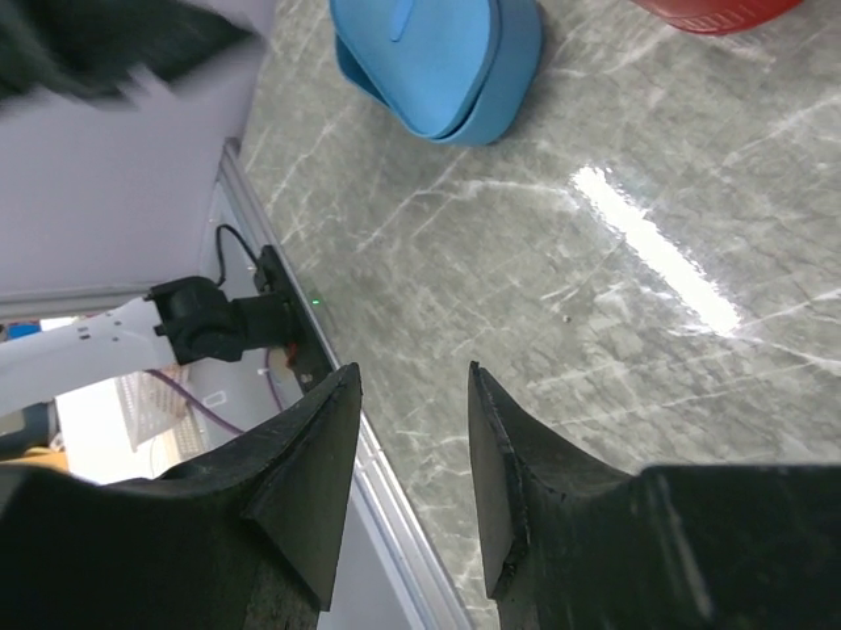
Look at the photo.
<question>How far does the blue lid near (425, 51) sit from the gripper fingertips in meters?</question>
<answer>0.262</answer>
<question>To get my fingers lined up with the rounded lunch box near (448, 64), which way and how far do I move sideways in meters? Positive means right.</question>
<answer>0.015</answer>
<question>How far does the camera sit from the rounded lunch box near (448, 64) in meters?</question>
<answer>0.317</answer>
